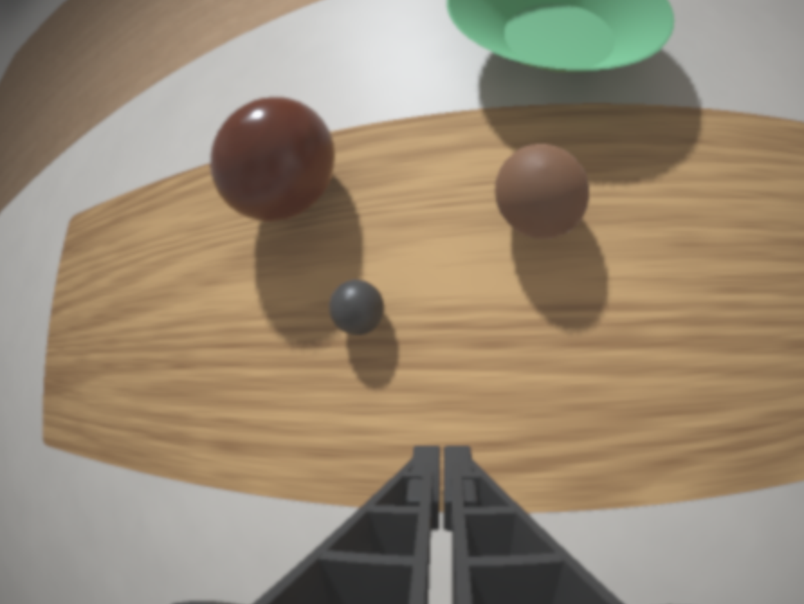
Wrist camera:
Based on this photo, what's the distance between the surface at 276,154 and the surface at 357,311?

8 cm

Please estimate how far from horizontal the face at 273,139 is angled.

37°

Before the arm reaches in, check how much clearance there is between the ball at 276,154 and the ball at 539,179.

8 cm

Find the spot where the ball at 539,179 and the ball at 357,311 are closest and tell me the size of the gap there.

7 cm

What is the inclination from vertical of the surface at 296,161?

26°

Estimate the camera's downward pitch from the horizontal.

69°

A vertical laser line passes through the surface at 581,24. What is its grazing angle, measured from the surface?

90°

